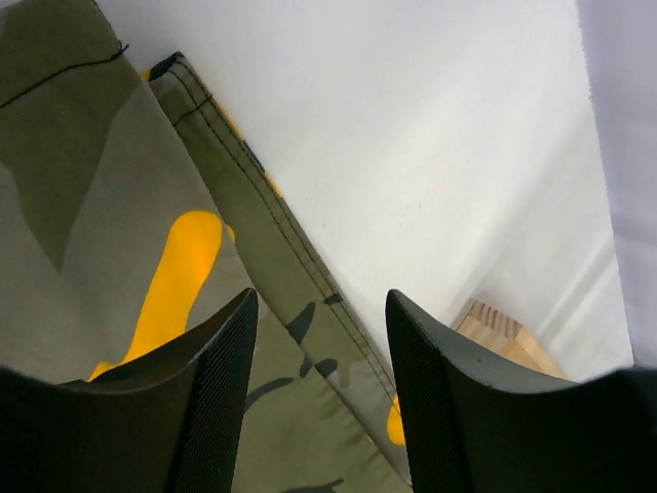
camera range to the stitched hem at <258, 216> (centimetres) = 21.2
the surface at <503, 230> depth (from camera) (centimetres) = 35.9
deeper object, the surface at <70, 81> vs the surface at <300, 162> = surface at <300, 162>
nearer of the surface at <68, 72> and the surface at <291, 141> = surface at <68, 72>
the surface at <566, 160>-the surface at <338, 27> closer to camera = surface at <338, 27>
